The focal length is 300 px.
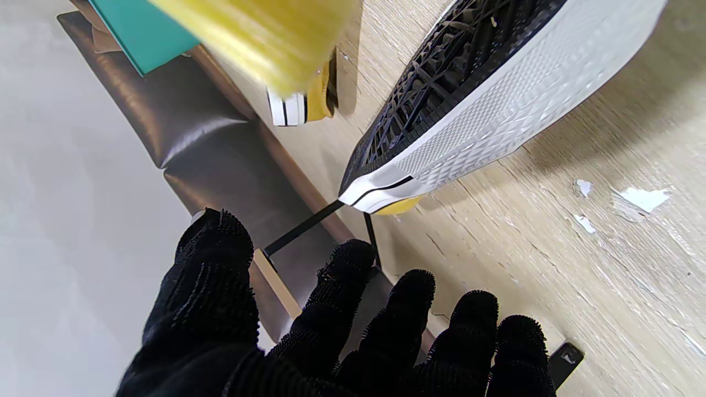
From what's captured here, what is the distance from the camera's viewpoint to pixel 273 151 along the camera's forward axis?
607mm

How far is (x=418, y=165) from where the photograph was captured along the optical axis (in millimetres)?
120

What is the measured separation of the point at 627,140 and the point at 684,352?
126 millimetres

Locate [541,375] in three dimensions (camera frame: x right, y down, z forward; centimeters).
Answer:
(6.3, 5.3, 9.6)

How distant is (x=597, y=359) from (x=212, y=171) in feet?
1.97

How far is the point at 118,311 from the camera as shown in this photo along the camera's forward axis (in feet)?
1.59

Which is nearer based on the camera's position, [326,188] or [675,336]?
[675,336]

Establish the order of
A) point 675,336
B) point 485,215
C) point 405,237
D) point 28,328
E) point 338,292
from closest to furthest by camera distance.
point 338,292, point 675,336, point 485,215, point 405,237, point 28,328

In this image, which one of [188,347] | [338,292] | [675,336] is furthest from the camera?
[675,336]

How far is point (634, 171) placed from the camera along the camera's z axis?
0.13 m

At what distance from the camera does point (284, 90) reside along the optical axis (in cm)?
9.8

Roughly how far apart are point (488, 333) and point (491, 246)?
145 millimetres

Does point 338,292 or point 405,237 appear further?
point 405,237

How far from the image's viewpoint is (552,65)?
7.9cm

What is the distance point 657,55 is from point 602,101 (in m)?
0.02

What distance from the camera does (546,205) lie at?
0.17 meters

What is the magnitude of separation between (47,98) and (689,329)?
2.922 ft

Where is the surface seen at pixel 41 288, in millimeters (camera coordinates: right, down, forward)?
(-484, 123, 472)

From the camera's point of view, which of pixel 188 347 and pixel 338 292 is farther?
pixel 338 292

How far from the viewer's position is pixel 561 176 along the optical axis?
157mm

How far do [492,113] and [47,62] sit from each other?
83.9 centimetres

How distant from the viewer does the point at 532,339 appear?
105mm

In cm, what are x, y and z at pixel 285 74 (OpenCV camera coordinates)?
(-1.9, -4.3, 9.4)
